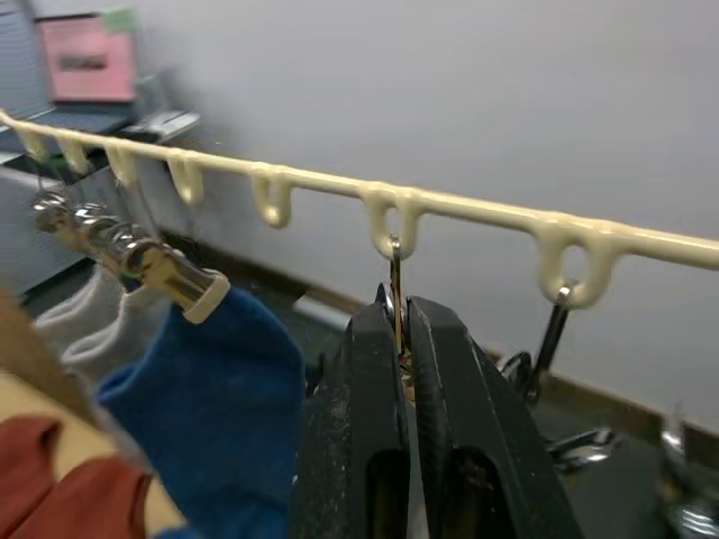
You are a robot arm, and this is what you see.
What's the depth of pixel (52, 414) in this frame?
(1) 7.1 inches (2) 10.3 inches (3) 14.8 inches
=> (3)
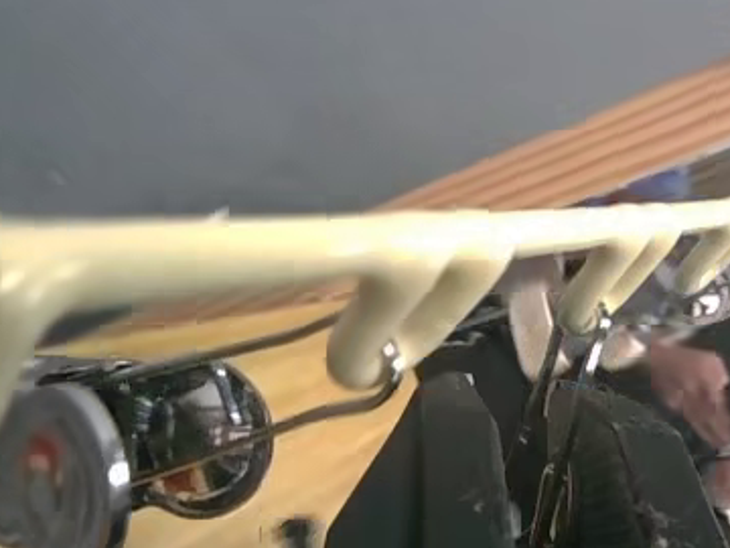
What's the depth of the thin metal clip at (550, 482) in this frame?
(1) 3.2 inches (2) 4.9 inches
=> (1)
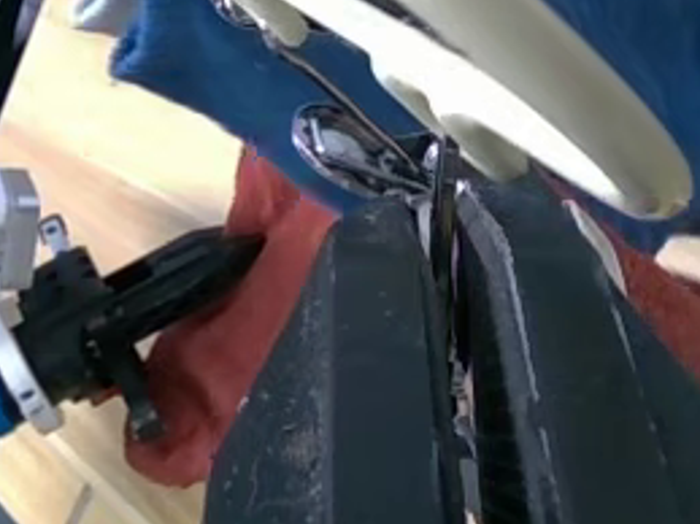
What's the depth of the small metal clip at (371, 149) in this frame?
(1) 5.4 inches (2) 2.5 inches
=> (1)
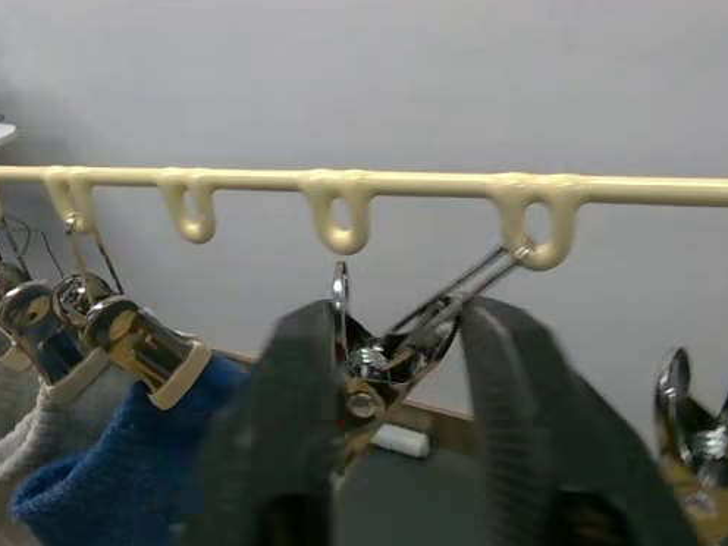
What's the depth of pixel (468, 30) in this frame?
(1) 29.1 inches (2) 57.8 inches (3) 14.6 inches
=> (1)
